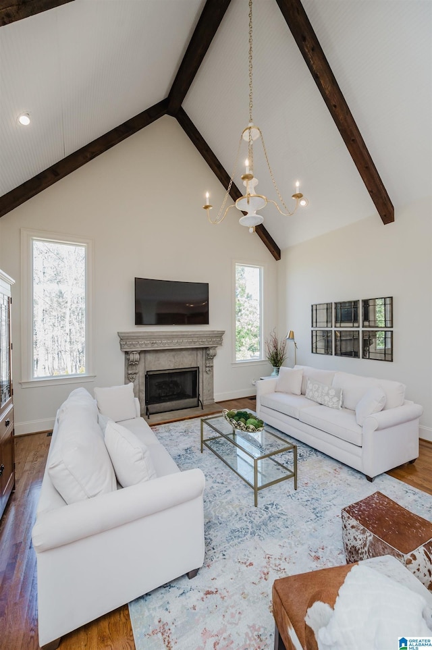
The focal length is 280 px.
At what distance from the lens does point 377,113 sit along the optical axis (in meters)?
3.20

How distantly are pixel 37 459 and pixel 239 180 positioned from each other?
527 centimetres

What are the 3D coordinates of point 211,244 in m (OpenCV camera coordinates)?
(-0.08, -1.52, 5.23)

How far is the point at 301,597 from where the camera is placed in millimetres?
1057

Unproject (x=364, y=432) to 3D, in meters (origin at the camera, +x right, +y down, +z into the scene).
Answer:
(1.41, 1.01, 2.63)

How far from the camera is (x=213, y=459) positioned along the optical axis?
306cm

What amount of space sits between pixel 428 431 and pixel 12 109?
5657mm

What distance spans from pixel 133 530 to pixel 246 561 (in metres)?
0.83

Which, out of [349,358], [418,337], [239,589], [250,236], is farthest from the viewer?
[250,236]

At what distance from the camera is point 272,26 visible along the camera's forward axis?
122 inches

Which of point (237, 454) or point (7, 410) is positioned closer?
point (7, 410)

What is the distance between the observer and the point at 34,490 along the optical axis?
2.56m

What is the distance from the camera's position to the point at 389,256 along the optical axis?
400 centimetres

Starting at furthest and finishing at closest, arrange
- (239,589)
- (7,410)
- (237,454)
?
(237,454)
(7,410)
(239,589)

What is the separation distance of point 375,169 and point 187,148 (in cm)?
313

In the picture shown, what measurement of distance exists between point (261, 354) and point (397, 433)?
10.7ft

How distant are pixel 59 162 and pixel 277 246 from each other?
4.10 metres

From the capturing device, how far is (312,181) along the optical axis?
4.31 meters

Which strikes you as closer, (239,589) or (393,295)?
(239,589)

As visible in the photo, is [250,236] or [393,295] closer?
[393,295]

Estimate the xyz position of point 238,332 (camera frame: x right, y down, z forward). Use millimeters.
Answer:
(455, 149, 5609)

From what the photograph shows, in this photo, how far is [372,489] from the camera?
2.47 meters

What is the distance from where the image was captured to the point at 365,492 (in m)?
2.44
